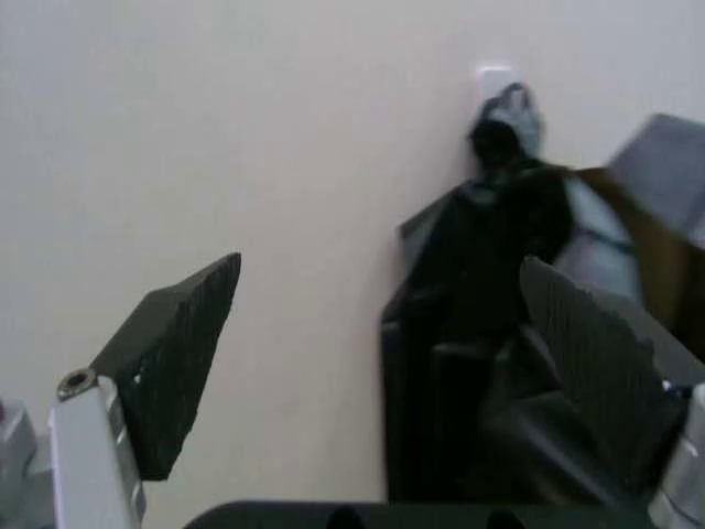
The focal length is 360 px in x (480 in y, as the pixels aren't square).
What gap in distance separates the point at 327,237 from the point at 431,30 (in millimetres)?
199

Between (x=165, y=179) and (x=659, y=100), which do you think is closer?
(x=165, y=179)

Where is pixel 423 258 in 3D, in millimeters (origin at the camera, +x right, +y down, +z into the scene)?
(73, -8, 364)

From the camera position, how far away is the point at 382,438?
1.262 ft

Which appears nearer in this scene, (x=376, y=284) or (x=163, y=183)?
(x=163, y=183)

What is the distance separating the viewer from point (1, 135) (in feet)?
0.91

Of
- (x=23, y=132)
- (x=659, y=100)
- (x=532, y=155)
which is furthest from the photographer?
(x=659, y=100)

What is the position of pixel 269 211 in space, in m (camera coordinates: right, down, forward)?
(-0.081, -0.042, 0.347)

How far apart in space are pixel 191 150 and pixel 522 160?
324mm

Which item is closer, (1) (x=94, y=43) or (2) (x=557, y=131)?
(1) (x=94, y=43)

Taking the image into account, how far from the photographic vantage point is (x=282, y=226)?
0.35 m

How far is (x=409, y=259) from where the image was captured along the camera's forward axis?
0.37m

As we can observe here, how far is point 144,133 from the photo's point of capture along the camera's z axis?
307mm

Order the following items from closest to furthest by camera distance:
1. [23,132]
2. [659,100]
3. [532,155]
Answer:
[23,132] → [532,155] → [659,100]

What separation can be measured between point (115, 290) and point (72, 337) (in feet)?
0.15

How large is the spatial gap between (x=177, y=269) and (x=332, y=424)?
7.86 inches

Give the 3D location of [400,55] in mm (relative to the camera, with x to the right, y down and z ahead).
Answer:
(50, -166, 369)

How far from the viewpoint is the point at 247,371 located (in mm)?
357

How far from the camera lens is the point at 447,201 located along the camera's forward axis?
36.3 cm

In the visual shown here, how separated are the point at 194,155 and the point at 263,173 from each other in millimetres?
62

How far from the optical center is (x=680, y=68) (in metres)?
0.49

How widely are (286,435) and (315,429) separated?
31 millimetres

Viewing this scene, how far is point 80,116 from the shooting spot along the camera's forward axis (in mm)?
291
